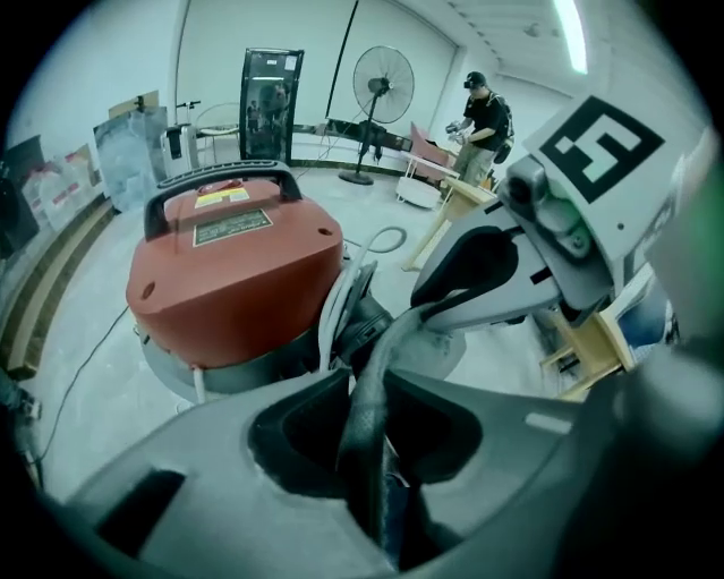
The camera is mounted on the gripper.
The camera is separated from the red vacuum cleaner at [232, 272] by 8.3 cm.
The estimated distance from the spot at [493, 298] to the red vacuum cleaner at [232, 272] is 15.7 cm.
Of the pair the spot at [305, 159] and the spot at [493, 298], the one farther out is the spot at [305, 159].
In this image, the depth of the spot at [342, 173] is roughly 176.9 cm.
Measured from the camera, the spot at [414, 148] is 198.8 cm away.
